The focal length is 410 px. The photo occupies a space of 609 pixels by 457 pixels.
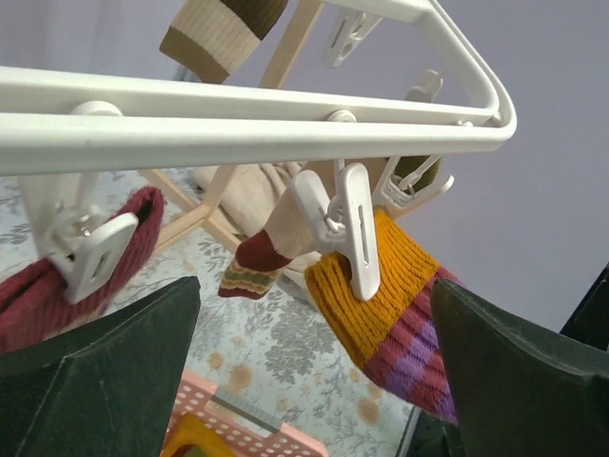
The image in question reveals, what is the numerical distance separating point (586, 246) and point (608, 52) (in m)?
0.301

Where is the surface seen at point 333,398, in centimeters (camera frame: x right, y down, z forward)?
(4.2, 24.6, 58.6)

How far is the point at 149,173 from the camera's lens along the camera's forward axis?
0.683m

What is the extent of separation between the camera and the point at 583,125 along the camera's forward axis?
584 mm

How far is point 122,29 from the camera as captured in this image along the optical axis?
0.659m

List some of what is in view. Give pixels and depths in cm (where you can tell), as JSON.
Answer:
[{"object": "white clip", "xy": [356, 228], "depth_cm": 16.1}, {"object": "red sock", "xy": [21, 305]}, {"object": "hanger", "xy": [202, 133]}, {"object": "tan sock", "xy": [221, 29], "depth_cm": 38.6}]

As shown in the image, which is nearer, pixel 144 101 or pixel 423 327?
pixel 144 101

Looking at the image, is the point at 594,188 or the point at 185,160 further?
the point at 594,188

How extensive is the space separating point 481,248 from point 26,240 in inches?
27.87

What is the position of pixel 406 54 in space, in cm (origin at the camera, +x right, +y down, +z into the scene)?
(16.8, -28.5, 66.4)

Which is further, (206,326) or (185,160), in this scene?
(206,326)

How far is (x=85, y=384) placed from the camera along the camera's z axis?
78 mm

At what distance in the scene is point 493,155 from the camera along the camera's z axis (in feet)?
2.182

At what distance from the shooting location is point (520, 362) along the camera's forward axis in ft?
0.267

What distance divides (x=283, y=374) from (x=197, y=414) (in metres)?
0.151

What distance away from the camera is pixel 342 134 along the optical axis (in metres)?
0.123

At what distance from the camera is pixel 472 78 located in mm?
206

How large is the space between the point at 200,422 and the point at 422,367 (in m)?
0.372
